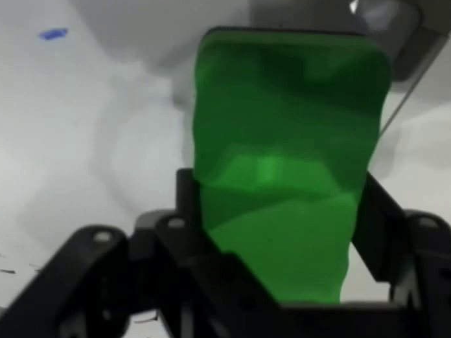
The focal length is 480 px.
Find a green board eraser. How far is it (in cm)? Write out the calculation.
Location: (283, 118)
Edge pixels: (194, 162), (366, 170)
Apparent size = sqrt((366 - 194)^2 + (170 - 162)^2) = 172 px
Actual size ≈ 5.3 cm
Distance = focal length * actual size / apparent size = 480 * 5.3 / 172 = 14.8 cm
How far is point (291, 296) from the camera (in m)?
0.165
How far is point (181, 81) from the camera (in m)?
0.204
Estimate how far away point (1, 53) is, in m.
0.207
